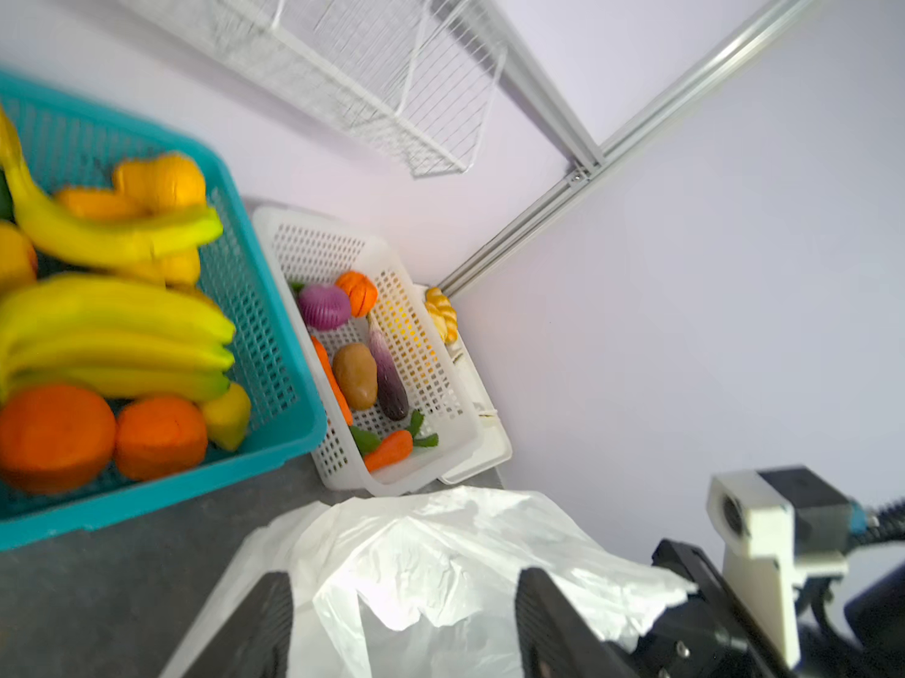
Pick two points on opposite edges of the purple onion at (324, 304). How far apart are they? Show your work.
Real size ≈ 5.9 cm
Edges: (324, 284), (324, 330)
Size in the image = 330 − 284 = 46 px
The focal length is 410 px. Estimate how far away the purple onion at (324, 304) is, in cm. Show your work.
Distance = focal length × real size ÷ size in the image = 410 × 5.9 ÷ 46 = 52.6 cm
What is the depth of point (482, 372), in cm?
89.5
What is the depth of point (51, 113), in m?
0.36
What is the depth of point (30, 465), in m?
0.27
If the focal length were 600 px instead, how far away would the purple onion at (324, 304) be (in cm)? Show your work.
Distance = focal length × real size ÷ size in the image = 600 × 5.9 ÷ 46 = 77.0 cm
